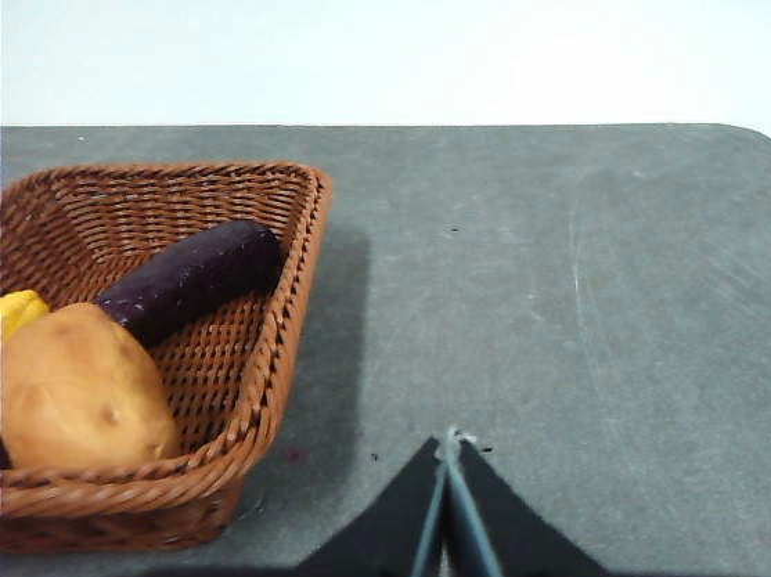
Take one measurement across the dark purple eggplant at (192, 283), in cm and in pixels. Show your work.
Real size: about 4.2 cm
Endpoints: (173, 244), (208, 313)
Apparent size = sqrt((208 - 173)^2 + (313 - 244)^2) = 77 px
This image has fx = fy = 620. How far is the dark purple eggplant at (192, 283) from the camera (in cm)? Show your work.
Distance from the camera = focal length * real size / apparent size = 620 * 4.2 / 77 = 33.8 cm
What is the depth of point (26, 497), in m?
0.19
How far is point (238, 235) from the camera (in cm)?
36.3
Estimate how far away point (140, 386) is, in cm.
23.9
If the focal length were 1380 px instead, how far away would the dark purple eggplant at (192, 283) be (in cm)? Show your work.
Distance from the camera = focal length * real size / apparent size = 1380 * 4.2 / 77 = 75.3 cm
